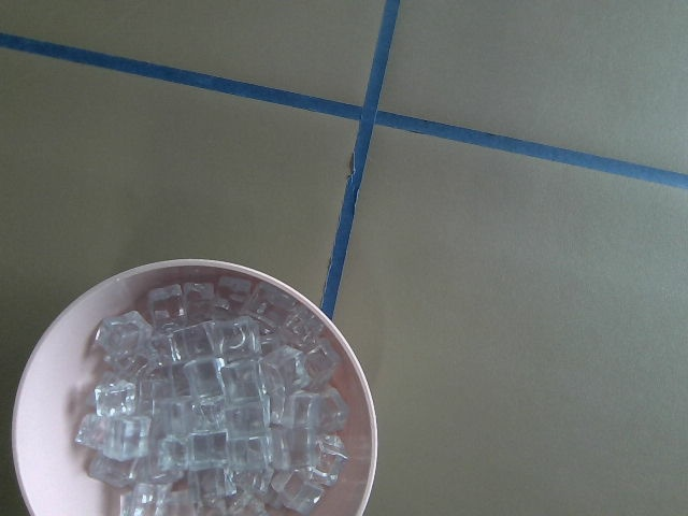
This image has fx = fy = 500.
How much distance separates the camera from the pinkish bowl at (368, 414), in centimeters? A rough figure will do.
around 28 cm

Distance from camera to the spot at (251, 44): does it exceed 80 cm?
nope

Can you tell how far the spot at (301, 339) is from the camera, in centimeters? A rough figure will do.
around 31 cm

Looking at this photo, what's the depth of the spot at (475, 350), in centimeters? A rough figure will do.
around 37 cm

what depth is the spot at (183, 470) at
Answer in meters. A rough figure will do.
around 0.32 m

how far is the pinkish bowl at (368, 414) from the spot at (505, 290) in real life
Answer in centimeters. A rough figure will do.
around 15 cm

